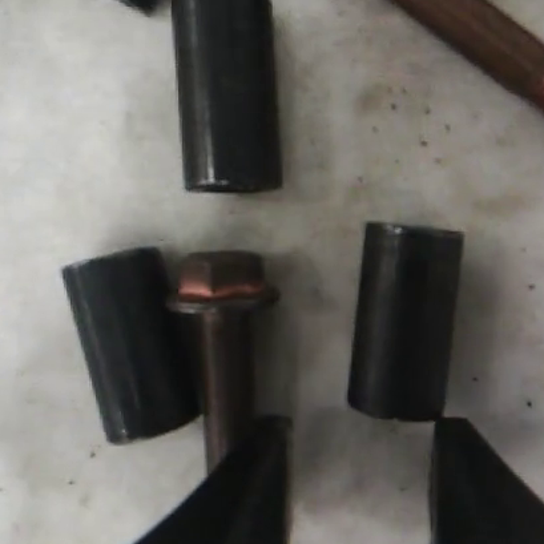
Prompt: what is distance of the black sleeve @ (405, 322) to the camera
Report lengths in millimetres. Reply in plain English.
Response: The distance from the camera to the black sleeve @ (405, 322) is 112 mm.

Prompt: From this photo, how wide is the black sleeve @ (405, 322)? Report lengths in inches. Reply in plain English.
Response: The breadth of the black sleeve @ (405, 322) is about 0.7 in.

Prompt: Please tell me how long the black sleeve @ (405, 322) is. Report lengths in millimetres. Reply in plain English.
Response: At its longest, the black sleeve @ (405, 322) measures roughly 33 mm.

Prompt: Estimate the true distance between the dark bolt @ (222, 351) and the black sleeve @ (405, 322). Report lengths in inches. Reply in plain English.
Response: The segment joining the dark bolt @ (222, 351) and the black sleeve @ (405, 322) has a length of 1.4 in.

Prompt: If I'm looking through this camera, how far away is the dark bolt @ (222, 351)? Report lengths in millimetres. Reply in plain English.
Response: From where the picture was taken, the dark bolt @ (222, 351) is about 122 mm away.

